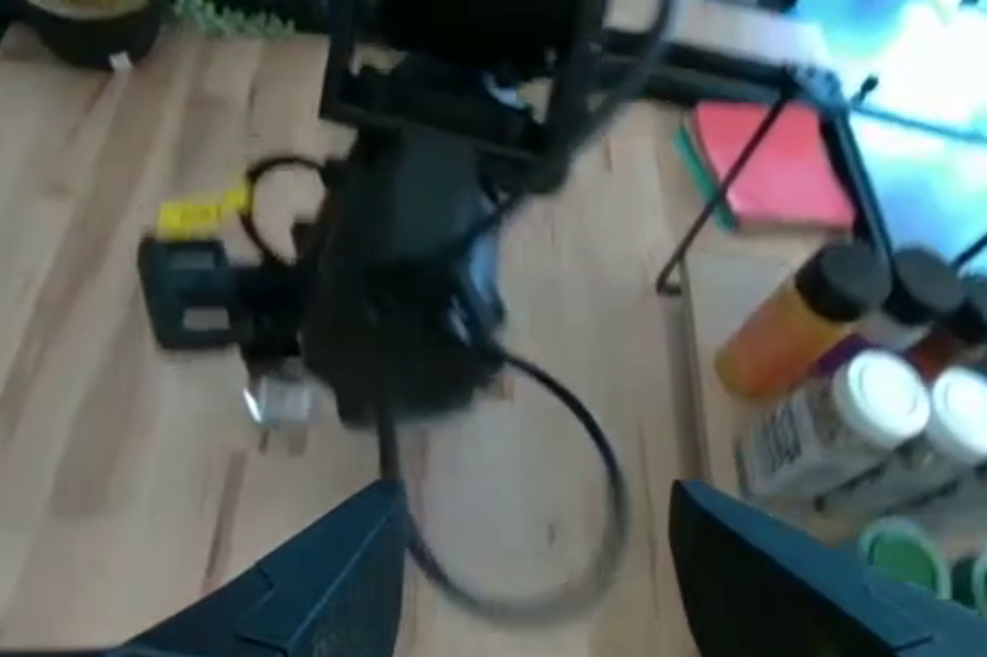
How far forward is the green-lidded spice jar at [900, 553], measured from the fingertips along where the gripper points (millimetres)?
159 millimetres ahead.
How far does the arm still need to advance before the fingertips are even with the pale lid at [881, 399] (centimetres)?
The pale lid at [881, 399]: 22 centimetres.
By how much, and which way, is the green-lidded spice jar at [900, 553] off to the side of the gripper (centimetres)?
I'd say 17 centimetres to the right.
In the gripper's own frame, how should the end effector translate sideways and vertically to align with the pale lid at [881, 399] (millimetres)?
It's 185 millimetres to the right and 67 millimetres down in the gripper's frame.
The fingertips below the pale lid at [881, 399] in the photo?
Yes.
